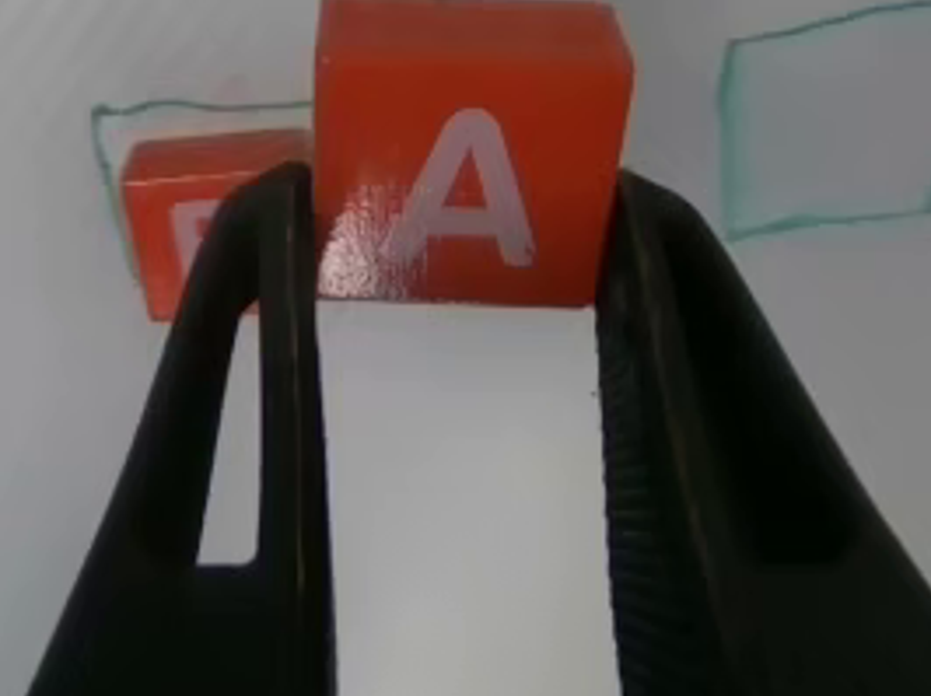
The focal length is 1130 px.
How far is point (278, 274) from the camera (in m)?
0.108
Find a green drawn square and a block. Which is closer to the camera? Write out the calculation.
Green drawn square: pixel (757, 225), depth ~ 20.7 cm
Block: pixel (477, 85), depth ~ 10.9 cm
Compare the depths: 10.9 < 20.7
Closer to the camera: block
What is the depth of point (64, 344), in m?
0.222
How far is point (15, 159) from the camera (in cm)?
20.2
